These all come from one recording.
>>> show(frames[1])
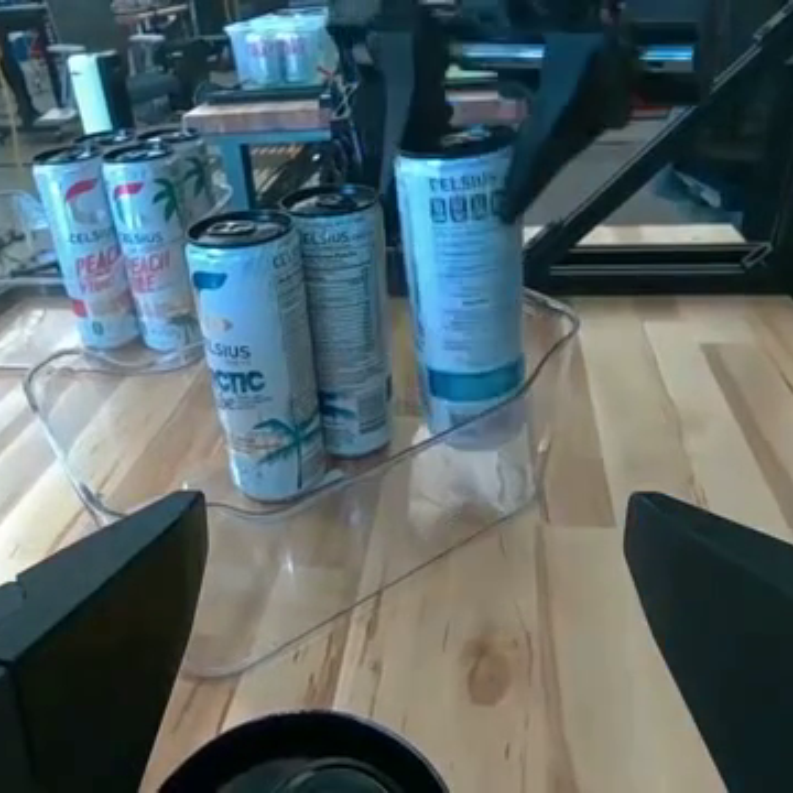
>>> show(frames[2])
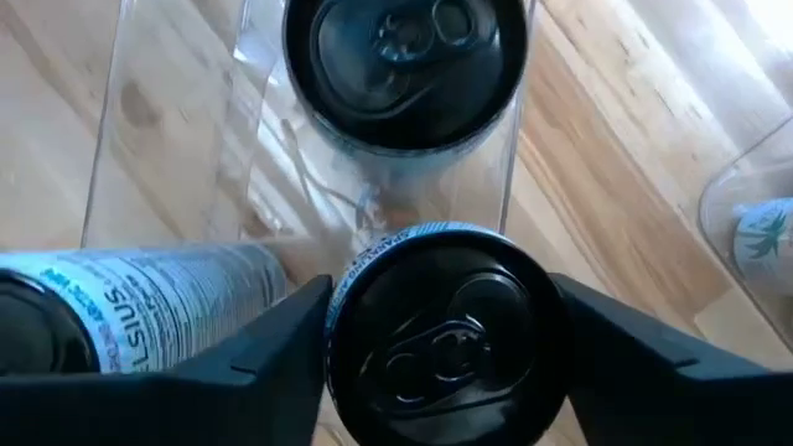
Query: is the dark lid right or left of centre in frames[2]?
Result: Left.
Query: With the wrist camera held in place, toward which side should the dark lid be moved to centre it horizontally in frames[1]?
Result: Right.
